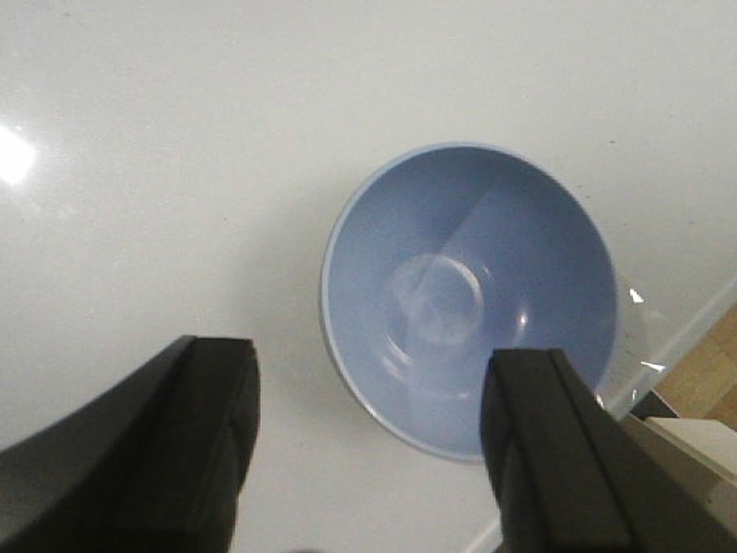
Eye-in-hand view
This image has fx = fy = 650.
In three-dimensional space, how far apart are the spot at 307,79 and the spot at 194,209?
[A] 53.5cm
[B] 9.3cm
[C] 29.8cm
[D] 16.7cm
B
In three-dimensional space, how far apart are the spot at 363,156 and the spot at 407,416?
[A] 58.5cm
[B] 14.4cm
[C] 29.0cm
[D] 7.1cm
B
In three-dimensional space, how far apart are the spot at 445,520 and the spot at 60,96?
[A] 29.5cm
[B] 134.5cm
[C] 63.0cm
A
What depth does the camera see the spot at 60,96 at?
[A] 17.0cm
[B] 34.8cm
B
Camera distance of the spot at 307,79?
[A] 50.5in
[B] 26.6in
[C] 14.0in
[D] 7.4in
C
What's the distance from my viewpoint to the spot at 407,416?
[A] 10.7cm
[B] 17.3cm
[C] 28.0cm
C
